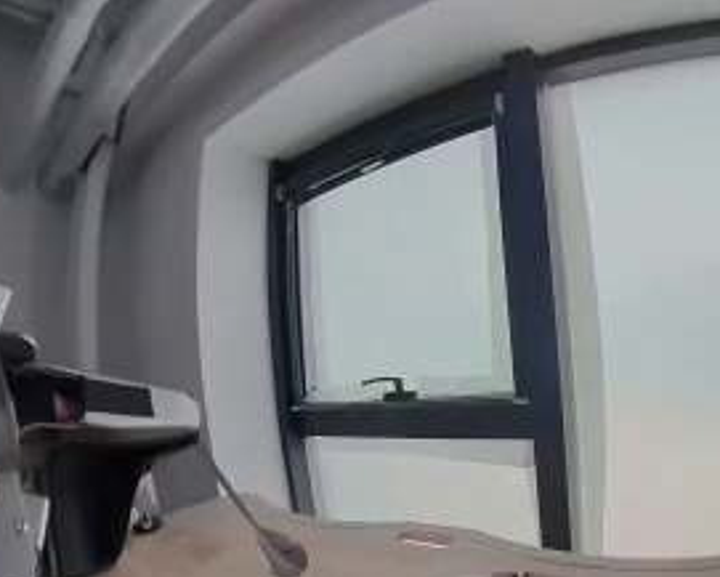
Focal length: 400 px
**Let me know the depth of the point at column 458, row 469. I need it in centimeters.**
Roughly 97.7 cm

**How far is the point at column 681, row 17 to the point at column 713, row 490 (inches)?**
Roughly 43.4 in

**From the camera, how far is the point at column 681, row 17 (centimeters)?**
Roughly 67.0 cm

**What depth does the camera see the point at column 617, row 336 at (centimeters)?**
Roughly 75.4 cm

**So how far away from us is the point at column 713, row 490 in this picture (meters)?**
Roughly 0.546 m

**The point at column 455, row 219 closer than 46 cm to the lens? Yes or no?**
No

